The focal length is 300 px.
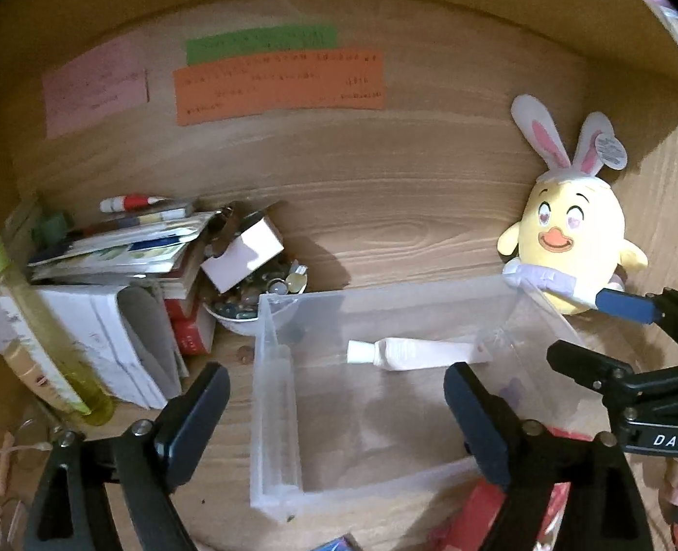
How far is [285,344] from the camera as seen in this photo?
0.268 metres

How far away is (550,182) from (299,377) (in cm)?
36.0

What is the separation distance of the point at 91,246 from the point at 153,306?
0.082 metres

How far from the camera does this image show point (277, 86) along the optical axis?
0.244m

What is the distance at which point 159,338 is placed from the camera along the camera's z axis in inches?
8.48

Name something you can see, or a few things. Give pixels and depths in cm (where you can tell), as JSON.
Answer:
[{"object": "yellow bottle", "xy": [36, 326]}, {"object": "white-capped pink tube", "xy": [415, 354], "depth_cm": 26.7}, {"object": "yellow bunny-eared plush", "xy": [570, 247], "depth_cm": 26.0}, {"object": "clear plastic bin", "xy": [272, 399]}]

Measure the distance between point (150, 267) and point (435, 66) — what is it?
33.0cm

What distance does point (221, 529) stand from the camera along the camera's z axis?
0.465 ft

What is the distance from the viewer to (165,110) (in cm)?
22.9

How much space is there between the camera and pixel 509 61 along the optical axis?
0.815 feet

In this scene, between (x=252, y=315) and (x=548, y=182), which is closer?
(x=252, y=315)

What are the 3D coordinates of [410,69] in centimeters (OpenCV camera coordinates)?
(7.5, -21.6, 25.2)

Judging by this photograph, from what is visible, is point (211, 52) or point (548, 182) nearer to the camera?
point (211, 52)

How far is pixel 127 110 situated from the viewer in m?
0.215

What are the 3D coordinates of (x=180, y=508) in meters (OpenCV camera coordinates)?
(-0.120, 0.175, 0.149)

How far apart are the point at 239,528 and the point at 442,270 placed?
38.3 centimetres

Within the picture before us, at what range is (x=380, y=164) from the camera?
31.0 centimetres

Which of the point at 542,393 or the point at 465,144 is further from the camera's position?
the point at 465,144
